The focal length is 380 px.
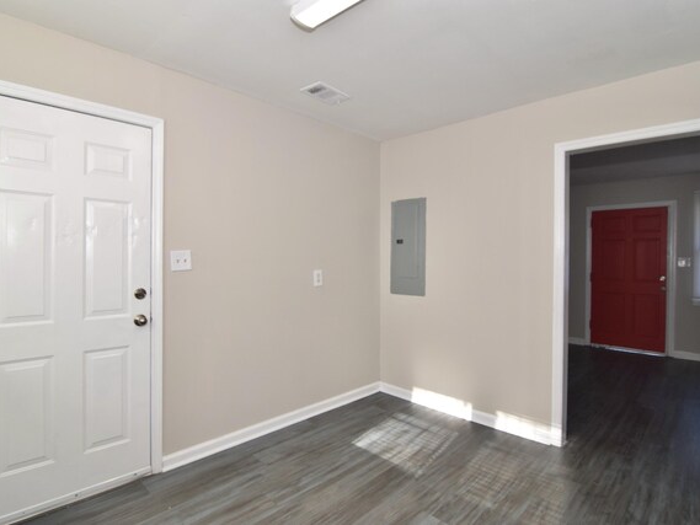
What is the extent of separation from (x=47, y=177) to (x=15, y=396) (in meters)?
1.16

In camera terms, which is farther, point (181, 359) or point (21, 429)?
point (181, 359)

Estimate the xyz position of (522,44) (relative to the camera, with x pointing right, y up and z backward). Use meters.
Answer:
(0.97, 1.23, -2.17)

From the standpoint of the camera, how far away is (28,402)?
2.03 m

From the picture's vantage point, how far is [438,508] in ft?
7.08

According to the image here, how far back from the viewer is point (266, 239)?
9.97ft

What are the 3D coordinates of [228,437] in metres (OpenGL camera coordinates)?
(-0.89, -1.28, -2.81)

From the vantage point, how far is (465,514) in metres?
2.11

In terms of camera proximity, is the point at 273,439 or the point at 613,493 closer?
the point at 613,493

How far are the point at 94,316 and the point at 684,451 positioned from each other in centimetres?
408

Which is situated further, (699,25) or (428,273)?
(428,273)

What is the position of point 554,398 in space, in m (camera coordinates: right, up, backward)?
(1.53, -1.03, -2.89)

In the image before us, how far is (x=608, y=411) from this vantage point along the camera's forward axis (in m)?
3.50

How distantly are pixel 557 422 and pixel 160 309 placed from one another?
9.62 feet

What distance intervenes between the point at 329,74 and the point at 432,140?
1.41 meters

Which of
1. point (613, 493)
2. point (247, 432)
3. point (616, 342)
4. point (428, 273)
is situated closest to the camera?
point (613, 493)

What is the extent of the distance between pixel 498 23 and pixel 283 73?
1.32 metres

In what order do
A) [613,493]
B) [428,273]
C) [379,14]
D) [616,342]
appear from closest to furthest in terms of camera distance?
[379,14]
[613,493]
[428,273]
[616,342]

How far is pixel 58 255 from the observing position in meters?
2.11

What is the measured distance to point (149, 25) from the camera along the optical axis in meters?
2.02

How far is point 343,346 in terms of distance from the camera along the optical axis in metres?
3.68

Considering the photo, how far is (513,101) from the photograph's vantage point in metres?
2.94

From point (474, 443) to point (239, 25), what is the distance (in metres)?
3.16
